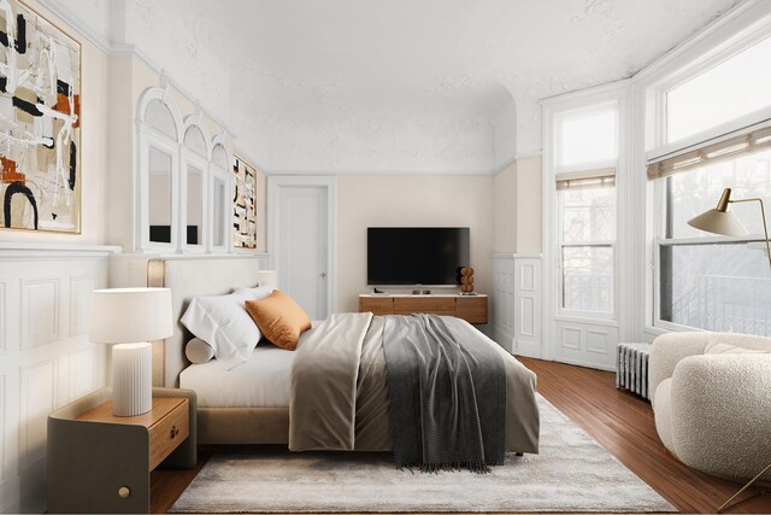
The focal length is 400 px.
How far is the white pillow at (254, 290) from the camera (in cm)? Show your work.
Opposite edges: (233, 294), (276, 287)
Actual span ≈ 34.4 cm
Span in pixels = √((276 − 233)² + (294 − 287)²) = 44 px
Distance = focal length × actual span ÷ span in pixels = 400 × 34.4 ÷ 44 = 312.7 cm
